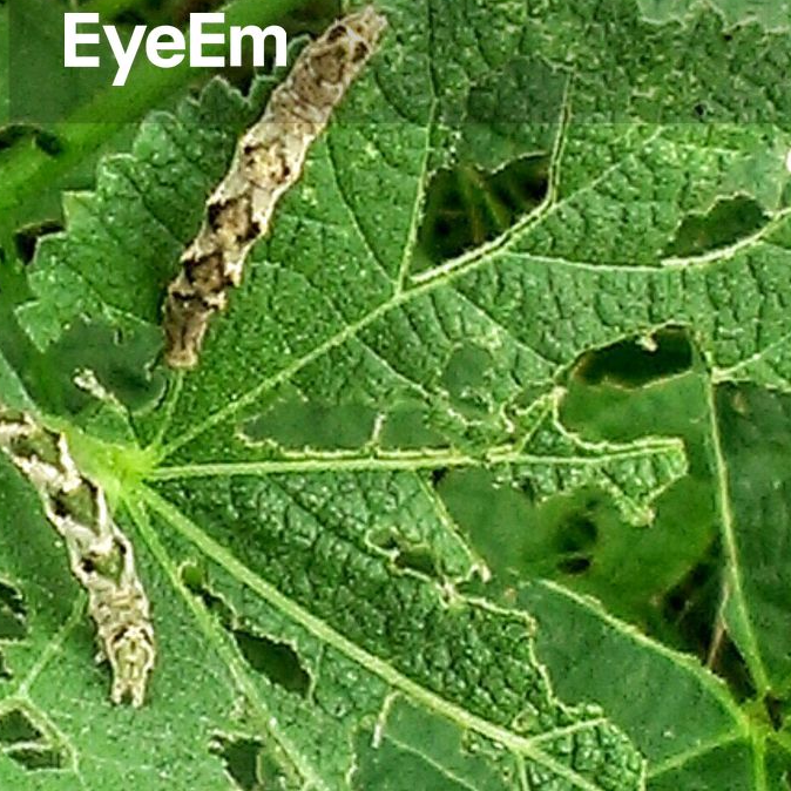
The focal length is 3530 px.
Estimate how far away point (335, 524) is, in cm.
30.7
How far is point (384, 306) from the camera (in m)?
0.31
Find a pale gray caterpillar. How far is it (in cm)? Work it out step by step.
Location: (262, 180)
Edges: (166, 360), (367, 6)
Apparent span = √((367 − 166)² + (360 − 6)²) = 407 px
Physical span ≈ 3.5 cm
Distance from the camera = focal length × physical span / apparent span = 3530 × 3.5 / 407 = 30.4 cm
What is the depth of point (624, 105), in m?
0.31
